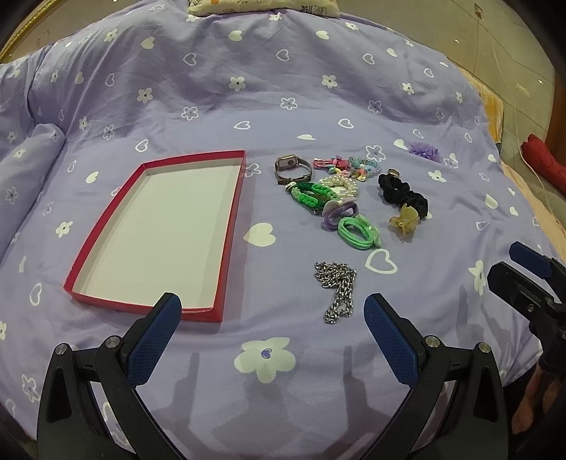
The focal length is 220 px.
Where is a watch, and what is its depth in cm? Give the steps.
Pixel: (289, 162)
Edge pixels: (274, 171), (311, 166)
Apparent size = √((311 - 274)² + (171 - 166)²) = 37 px
Real size ≈ 6.2 cm
Distance = focal length × real size / apparent size = 220 × 6.2 / 37 = 36.9 cm
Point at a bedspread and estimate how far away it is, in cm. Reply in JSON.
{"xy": [152, 82], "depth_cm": 38.9}
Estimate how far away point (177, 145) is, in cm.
41.3
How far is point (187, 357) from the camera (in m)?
0.141
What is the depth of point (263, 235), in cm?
25.3
